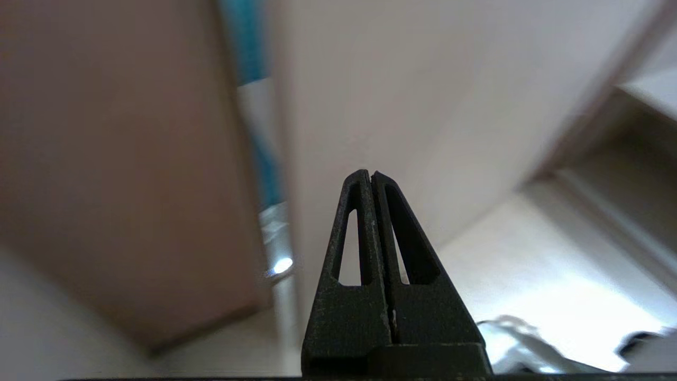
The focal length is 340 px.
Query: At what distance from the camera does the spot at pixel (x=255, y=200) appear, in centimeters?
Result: 63.4 centimeters
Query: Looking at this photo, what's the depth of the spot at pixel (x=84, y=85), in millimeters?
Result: 376 millimeters
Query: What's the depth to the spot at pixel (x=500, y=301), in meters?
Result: 0.953 meters
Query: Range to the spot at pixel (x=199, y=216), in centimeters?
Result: 60.2 centimeters
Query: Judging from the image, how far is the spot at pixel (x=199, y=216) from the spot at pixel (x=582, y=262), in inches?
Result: 43.1 inches
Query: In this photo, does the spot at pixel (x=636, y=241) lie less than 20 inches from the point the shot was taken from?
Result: no
